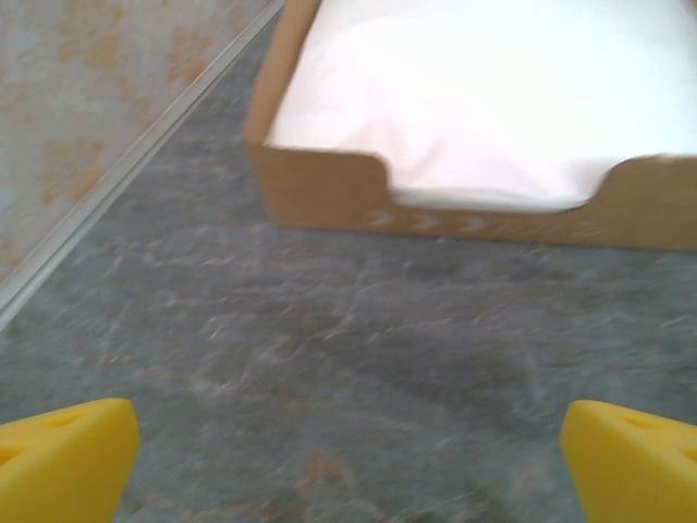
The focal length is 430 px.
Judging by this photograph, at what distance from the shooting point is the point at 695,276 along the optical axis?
0.18 m

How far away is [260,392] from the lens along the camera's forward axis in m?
0.18

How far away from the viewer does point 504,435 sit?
0.16 m

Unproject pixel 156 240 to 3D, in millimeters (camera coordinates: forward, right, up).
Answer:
(227, -99, 12)

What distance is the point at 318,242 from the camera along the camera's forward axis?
0.21 metres

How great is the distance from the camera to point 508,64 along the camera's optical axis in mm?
215

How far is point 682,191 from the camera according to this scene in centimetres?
15.7

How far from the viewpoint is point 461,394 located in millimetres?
169

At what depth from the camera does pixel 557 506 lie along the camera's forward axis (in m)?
0.15

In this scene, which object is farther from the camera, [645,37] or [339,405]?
[645,37]

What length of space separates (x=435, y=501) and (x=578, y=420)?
0.08m

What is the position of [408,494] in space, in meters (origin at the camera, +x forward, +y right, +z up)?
(0.153, 0.024, -0.083)

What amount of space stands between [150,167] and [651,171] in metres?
0.25

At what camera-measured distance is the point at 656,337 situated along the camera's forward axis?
173 mm

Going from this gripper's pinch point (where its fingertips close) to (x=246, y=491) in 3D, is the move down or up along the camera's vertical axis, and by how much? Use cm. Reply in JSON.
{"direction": "down", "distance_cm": 5.1}

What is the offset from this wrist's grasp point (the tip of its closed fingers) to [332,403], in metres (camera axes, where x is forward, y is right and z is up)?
(0.079, -0.005, -0.022)

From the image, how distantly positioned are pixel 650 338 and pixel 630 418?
0.12 metres

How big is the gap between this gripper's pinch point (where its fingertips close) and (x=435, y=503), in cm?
8.2

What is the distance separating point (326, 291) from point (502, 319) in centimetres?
7.9

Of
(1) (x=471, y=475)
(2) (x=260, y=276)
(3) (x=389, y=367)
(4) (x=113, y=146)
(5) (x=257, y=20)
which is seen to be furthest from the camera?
(5) (x=257, y=20)

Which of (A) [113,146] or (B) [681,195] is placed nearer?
(B) [681,195]

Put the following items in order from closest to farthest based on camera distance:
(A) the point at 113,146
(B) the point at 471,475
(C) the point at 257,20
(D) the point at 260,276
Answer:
(B) the point at 471,475, (D) the point at 260,276, (A) the point at 113,146, (C) the point at 257,20

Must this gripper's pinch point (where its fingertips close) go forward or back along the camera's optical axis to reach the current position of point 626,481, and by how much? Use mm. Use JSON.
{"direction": "back", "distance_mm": 19}

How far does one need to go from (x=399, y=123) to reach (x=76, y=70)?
22.8 cm

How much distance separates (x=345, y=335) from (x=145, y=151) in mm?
180

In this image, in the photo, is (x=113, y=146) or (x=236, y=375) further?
(x=113, y=146)

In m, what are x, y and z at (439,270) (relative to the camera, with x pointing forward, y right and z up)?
(0.200, 0.045, -0.004)
